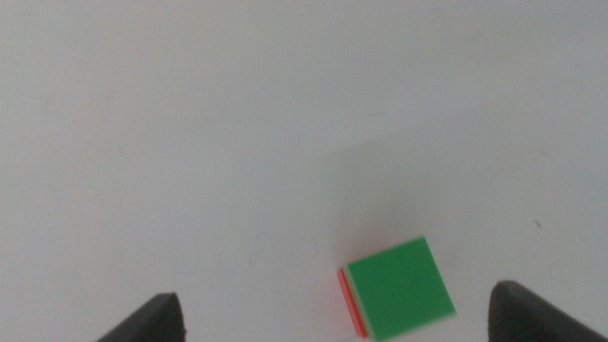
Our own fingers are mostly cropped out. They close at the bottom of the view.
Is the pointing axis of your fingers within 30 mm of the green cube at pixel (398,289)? no
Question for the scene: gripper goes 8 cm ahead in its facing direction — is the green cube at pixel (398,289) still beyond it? yes
